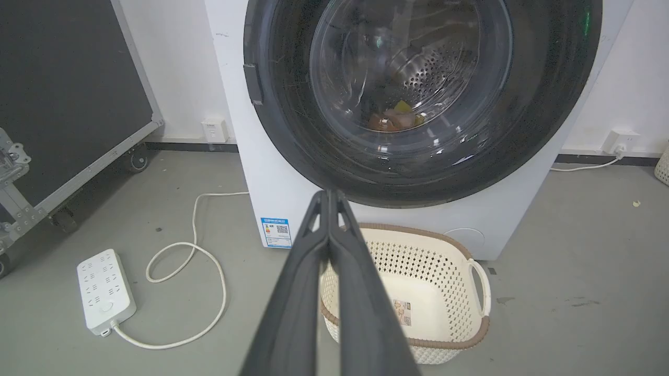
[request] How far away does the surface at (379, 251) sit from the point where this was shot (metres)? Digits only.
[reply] 0.628
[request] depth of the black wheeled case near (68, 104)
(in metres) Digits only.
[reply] 0.725
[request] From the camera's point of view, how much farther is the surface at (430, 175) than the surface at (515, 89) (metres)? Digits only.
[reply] 0.092
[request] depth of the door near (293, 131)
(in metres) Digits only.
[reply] 0.450
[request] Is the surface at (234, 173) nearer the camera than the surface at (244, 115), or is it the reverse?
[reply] surface at (244, 115)
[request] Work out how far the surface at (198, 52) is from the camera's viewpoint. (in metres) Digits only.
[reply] 0.951
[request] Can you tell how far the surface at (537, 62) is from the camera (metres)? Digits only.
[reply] 0.350
